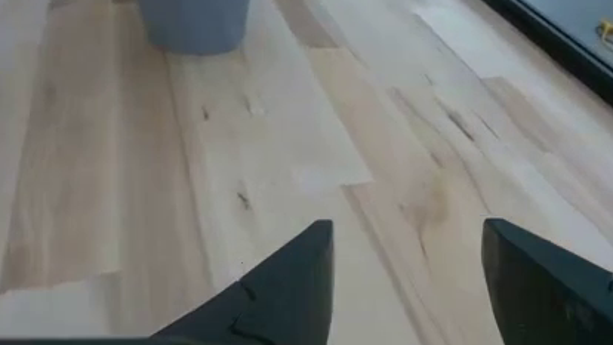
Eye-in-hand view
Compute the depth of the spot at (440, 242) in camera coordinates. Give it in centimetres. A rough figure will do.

roughly 24 centimetres

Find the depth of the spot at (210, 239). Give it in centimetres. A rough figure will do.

roughly 23 centimetres

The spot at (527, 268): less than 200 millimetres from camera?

yes

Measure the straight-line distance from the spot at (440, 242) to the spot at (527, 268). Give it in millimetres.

roughly 168 millimetres

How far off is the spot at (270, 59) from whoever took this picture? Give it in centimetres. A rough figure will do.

roughly 36 centimetres

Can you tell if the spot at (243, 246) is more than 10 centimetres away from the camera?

yes

